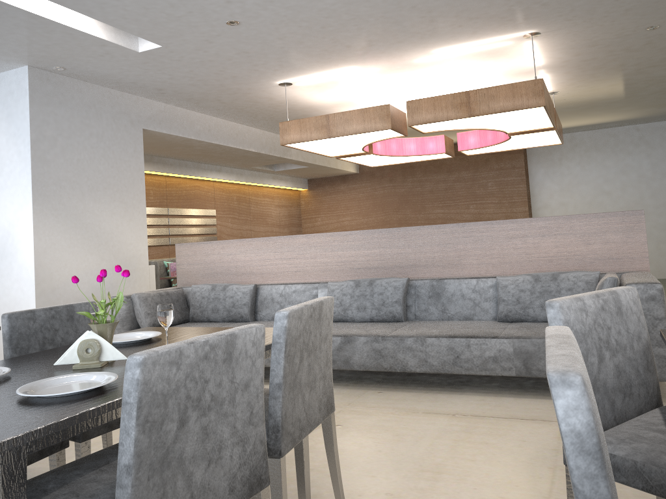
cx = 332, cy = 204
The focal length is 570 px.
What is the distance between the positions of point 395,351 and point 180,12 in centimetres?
257

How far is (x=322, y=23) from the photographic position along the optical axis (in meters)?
4.13

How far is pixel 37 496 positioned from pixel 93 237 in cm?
417

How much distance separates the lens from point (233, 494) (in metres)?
1.23

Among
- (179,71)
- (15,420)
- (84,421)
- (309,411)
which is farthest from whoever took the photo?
(179,71)

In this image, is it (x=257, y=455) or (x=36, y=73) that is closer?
(x=257, y=455)

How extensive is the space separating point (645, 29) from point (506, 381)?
315cm

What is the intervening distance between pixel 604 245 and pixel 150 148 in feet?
16.7

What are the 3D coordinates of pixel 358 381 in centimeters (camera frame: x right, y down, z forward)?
(17, 117, 380)

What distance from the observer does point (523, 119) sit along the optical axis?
513 cm

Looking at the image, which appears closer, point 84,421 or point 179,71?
point 84,421

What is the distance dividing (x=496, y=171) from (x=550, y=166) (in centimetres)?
97

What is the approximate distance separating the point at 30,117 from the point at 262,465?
4173 millimetres

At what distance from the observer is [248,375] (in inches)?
50.3

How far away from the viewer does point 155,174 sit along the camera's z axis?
7678mm

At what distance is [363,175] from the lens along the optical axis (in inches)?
425

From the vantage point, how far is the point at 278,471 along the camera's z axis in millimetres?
1502

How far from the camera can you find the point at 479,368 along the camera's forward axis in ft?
10.7

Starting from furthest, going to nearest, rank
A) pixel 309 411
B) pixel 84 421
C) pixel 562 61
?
pixel 562 61 → pixel 309 411 → pixel 84 421

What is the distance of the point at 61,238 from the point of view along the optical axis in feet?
15.6

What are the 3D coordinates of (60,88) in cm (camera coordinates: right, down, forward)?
(-231, -98, 487)

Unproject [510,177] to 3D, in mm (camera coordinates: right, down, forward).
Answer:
(2979, -447, 9666)
